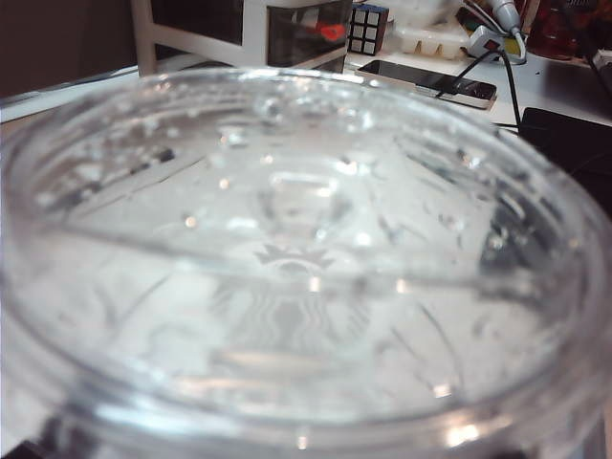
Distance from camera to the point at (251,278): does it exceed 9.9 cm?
yep

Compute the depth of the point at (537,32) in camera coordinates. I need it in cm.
76.8 cm

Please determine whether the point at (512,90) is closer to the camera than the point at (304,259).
nope

